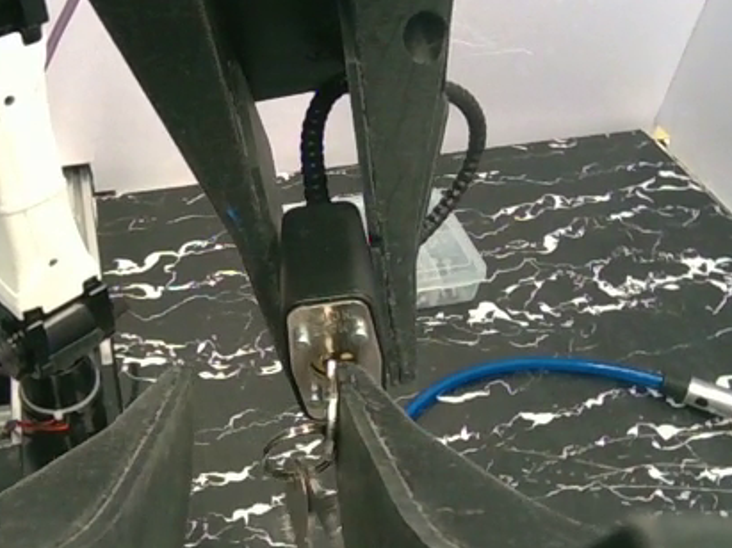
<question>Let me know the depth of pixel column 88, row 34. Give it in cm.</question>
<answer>It's about 75.0 cm away.</answer>
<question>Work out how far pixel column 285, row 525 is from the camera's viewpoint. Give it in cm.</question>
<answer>Roughly 57.9 cm.</answer>
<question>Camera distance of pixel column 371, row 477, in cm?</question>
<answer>10.3 cm or so.</answer>
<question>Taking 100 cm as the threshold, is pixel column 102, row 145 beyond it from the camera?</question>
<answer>no</answer>
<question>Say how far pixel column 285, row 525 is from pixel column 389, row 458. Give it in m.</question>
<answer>Looks like 0.513 m.</answer>
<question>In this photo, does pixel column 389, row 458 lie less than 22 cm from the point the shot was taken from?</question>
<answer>yes</answer>
